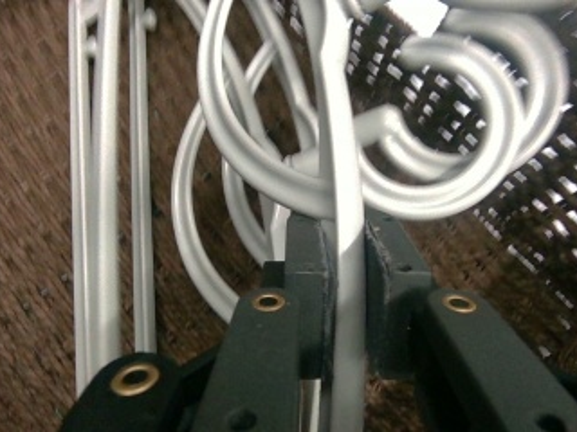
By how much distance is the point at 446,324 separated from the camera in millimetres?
64

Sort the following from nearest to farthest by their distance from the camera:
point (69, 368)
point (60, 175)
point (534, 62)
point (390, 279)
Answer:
point (390, 279), point (534, 62), point (69, 368), point (60, 175)

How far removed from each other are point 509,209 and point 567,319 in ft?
0.21

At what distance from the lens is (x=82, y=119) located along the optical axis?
21.6 centimetres

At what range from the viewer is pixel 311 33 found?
123 millimetres

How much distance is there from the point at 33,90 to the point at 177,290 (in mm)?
142

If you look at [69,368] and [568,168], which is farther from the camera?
[69,368]

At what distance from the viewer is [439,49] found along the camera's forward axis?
120mm

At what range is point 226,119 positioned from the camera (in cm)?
10.8

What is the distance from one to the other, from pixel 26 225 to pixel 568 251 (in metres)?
0.27

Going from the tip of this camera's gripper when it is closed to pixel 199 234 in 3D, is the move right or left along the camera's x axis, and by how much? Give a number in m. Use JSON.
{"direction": "left", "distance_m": 0.060}

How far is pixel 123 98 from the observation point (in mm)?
223

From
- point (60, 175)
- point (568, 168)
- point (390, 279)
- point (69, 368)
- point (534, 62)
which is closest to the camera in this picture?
point (390, 279)

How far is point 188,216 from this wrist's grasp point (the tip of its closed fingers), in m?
0.11

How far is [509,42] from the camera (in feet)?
0.38

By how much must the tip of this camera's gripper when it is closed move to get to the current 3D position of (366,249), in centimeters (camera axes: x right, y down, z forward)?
(0.4, 0.0, -2.1)

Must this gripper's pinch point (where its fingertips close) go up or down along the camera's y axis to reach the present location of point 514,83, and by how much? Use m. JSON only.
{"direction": "up", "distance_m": 0.046}

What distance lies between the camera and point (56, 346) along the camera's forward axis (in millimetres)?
187

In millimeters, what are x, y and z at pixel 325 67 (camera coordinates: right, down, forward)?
(11, -43, 114)

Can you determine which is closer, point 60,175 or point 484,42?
point 484,42

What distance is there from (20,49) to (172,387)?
254 mm

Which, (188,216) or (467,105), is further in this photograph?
(188,216)

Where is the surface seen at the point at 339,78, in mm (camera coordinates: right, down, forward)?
(15, -40, 113)

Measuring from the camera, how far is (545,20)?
0.372ft

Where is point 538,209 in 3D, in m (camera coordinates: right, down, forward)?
(0.118, -0.003, 0.179)

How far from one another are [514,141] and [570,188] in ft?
0.26
